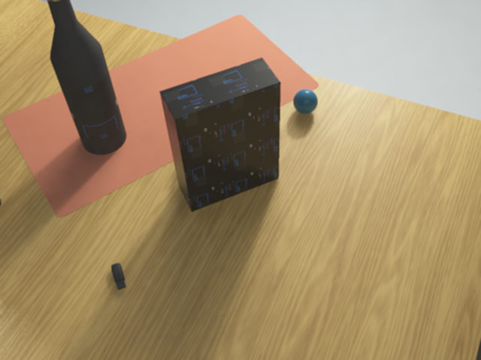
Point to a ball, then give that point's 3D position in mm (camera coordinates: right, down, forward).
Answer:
(305,101), at (109, -132, 982)

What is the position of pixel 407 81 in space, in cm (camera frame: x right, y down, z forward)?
(67.4, -39.9, 235.2)

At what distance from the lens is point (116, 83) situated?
1081 mm

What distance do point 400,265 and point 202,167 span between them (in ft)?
1.025

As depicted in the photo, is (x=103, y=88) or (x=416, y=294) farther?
(x=103, y=88)

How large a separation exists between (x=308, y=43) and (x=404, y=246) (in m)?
1.817

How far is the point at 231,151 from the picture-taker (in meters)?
0.828

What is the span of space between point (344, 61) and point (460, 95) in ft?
1.586

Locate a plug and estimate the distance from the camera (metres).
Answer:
(118, 275), 0.821 metres

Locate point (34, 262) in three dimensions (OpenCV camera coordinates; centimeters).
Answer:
(-30.1, 12.0, 85.2)

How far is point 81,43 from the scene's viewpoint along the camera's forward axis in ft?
2.678

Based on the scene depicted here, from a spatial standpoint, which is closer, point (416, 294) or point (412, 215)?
point (416, 294)

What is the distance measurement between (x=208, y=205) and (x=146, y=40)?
0.430 meters

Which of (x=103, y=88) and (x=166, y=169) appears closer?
(x=103, y=88)

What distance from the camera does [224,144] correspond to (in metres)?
0.810

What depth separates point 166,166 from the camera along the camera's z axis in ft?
3.131

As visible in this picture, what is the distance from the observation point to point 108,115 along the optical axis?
0.918m

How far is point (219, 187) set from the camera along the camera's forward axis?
34.63 inches

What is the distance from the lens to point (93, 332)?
0.781 meters
